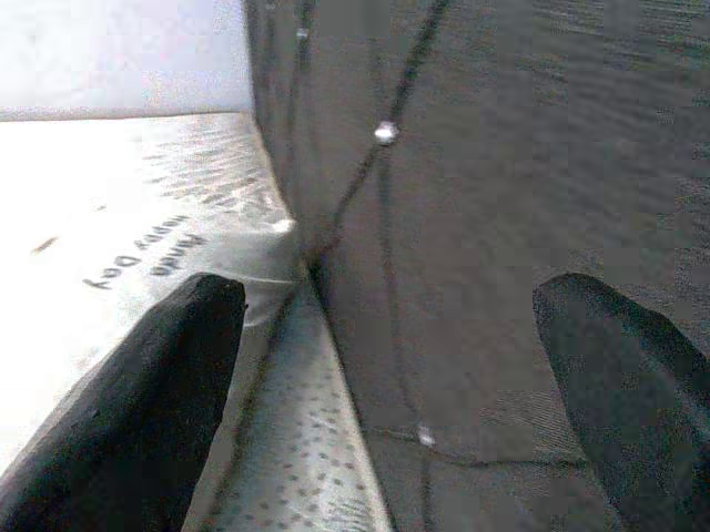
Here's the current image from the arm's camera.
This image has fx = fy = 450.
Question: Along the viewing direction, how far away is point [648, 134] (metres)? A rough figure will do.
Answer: ~0.13 metres.

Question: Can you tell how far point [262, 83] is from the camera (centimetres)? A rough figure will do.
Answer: ~98 centimetres.

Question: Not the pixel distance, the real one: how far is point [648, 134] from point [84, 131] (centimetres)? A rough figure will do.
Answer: ~130 centimetres.

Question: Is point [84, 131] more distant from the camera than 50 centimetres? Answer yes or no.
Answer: Yes.

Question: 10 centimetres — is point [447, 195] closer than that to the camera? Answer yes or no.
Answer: No.

